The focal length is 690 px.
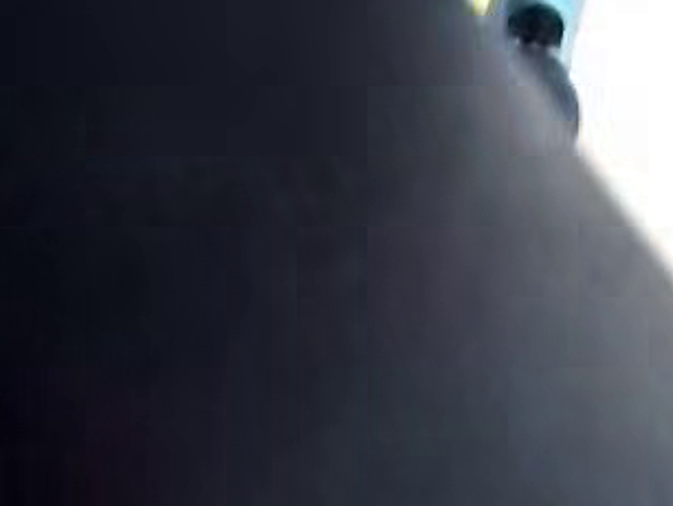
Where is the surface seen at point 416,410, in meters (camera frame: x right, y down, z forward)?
(0.008, 0.015, 0.066)

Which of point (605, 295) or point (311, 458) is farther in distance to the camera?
point (605, 295)

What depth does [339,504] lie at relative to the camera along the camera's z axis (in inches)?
2.41

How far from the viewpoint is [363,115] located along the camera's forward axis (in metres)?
0.06

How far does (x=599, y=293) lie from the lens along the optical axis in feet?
0.27

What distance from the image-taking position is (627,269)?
89 mm

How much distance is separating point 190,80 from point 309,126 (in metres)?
0.01

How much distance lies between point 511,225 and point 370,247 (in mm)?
16

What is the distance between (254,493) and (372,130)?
0.04 m

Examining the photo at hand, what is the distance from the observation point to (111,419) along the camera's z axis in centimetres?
6.4

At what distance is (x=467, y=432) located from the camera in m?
0.07

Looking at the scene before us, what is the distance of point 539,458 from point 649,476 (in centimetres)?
1.9

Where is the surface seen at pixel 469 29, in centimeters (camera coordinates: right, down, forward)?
(1.4, -2.4, 7.3)

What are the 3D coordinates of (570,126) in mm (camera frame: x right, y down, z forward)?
(31, -17, 90)

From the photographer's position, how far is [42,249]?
0.06 meters

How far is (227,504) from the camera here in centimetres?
6.3

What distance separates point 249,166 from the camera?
2.71 inches

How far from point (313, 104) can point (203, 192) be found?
0.047ft
